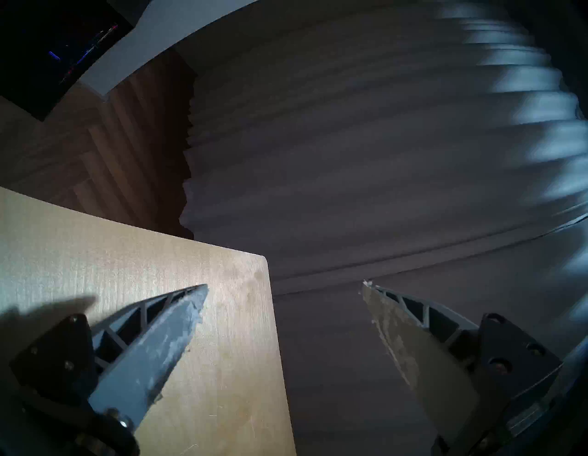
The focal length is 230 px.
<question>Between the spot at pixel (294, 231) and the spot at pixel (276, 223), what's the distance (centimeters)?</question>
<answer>approx 10.1 centimeters</answer>
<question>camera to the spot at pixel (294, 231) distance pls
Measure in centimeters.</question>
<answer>It's 108.2 centimeters away.</answer>
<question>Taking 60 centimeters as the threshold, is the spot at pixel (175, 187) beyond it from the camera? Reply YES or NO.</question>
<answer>YES.</answer>
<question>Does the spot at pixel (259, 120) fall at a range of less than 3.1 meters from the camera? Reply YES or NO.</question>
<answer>YES.</answer>
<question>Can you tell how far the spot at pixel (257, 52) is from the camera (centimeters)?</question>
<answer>It's 150.5 centimeters away.</answer>
